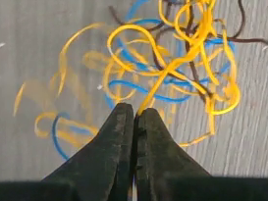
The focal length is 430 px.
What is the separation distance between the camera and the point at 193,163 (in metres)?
0.094

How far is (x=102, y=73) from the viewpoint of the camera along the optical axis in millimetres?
291

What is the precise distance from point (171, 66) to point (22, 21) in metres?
0.103

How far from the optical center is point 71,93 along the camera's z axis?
0.298 meters

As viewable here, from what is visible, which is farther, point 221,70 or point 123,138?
point 221,70

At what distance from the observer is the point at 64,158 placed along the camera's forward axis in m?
0.318

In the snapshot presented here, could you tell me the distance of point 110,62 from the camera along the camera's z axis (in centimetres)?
28.8

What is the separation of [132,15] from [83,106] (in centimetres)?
7.4

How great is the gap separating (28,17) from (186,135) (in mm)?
137

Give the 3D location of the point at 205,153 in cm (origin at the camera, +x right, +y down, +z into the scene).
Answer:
(5.2, 3.8, 31.2)

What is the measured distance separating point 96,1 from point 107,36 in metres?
0.025

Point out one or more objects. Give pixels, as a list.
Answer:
- yellow wire (181, 62)

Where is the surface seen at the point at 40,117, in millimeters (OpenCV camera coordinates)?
(-66, 11, 305)

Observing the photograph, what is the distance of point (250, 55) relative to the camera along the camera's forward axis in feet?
0.927

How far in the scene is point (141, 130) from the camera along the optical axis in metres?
0.118

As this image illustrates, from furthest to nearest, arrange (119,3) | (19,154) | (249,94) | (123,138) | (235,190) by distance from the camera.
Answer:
(19,154), (249,94), (119,3), (123,138), (235,190)

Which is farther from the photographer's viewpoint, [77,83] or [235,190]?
[77,83]

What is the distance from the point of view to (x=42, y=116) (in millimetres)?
305
